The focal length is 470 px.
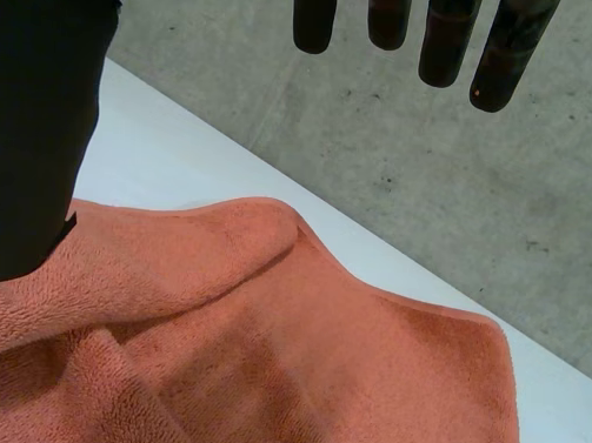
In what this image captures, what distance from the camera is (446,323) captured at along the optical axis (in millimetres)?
412

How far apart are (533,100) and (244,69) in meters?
0.405

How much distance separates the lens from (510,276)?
618 mm

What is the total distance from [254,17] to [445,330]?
1.704 feet

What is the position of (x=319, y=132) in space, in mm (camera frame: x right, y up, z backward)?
(35, 131, -678)

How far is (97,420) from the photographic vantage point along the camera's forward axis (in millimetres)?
213

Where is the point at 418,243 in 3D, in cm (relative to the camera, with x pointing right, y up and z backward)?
(17.3, -3.1, -65.6)

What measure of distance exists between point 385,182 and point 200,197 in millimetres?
284

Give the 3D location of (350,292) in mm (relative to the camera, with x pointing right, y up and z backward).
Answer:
(52, -67, -445)

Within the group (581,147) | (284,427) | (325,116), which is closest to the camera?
(284,427)

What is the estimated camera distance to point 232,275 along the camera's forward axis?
13.70 inches

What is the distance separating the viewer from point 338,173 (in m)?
0.680

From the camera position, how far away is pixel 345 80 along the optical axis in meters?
0.648

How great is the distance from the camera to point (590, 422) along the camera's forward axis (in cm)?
48.9

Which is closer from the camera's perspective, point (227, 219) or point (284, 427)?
point (284, 427)

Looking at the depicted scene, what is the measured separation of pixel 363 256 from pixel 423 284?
0.092 metres

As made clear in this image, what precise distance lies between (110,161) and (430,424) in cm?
37.2

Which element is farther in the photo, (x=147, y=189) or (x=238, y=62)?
(x=238, y=62)

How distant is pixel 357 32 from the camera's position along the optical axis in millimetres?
628

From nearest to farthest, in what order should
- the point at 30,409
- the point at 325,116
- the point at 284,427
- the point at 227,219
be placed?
the point at 30,409 → the point at 284,427 → the point at 227,219 → the point at 325,116

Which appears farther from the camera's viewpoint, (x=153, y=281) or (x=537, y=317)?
(x=537, y=317)

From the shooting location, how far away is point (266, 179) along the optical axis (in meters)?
0.650

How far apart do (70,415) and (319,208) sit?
472mm
